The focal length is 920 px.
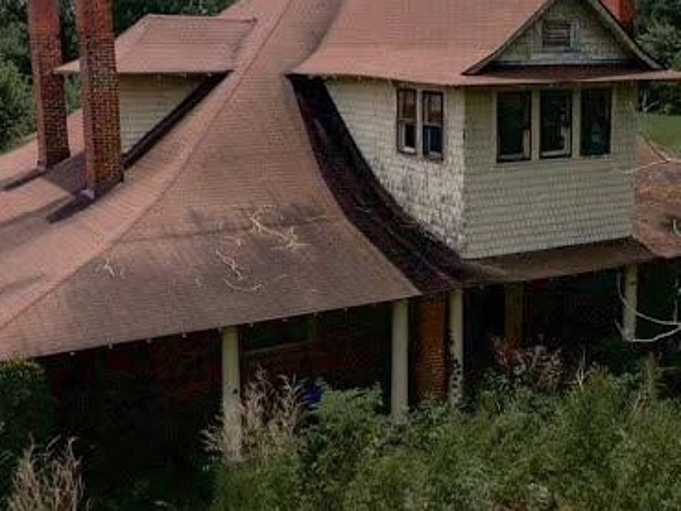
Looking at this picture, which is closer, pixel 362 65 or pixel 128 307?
pixel 128 307

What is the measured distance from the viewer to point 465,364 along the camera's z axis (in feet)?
49.7

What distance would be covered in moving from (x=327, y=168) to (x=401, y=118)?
1.54m

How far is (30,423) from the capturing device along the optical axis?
1059 centimetres

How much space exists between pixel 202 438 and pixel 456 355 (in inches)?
159

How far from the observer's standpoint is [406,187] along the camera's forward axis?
15054 millimetres

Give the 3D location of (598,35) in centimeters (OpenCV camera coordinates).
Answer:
(423, -359, 1456)

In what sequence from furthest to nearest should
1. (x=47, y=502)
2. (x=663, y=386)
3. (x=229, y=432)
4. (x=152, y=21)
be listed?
(x=152, y=21)
(x=663, y=386)
(x=229, y=432)
(x=47, y=502)

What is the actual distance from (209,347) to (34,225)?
402 centimetres

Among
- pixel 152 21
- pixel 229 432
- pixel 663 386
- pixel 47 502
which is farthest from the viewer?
pixel 152 21

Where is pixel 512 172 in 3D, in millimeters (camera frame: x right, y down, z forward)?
(2678, -1293, 14099)

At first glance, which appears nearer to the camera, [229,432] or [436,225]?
[229,432]

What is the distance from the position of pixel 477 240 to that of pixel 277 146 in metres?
3.84

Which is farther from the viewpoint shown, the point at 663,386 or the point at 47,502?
the point at 663,386

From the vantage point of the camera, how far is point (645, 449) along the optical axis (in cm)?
1032

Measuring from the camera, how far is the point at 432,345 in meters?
14.0

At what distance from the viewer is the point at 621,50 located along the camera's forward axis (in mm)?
14701

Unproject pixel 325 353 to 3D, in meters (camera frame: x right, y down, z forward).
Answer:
(-0.21, 1.48, 14.07)

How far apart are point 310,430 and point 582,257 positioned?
5.85 metres

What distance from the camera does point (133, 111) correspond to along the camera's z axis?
55.1ft

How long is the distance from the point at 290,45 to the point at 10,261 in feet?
22.1

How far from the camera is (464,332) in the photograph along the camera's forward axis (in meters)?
15.5

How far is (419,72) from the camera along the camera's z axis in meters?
13.9
